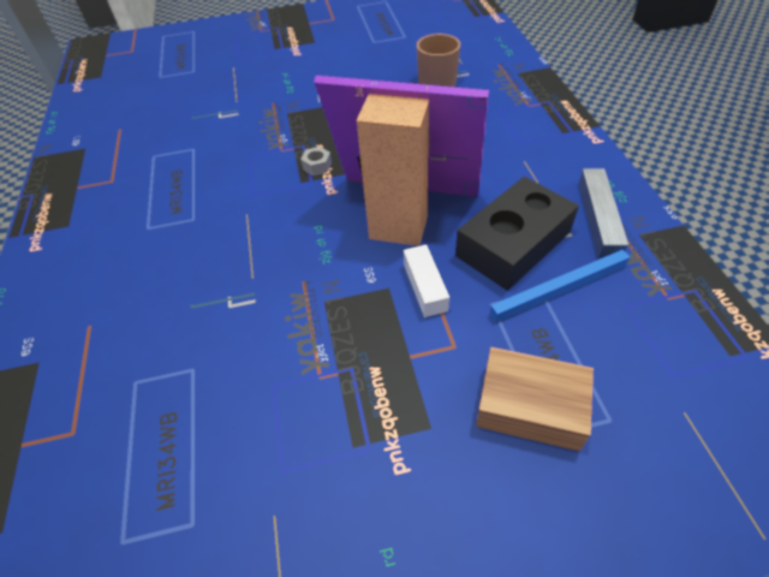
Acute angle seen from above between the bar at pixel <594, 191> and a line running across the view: 87 deg
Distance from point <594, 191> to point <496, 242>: 12.2 cm
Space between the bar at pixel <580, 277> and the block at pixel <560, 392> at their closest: 3.9 cm
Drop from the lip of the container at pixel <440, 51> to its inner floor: 4.3 cm
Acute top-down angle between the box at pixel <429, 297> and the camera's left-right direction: 75 deg
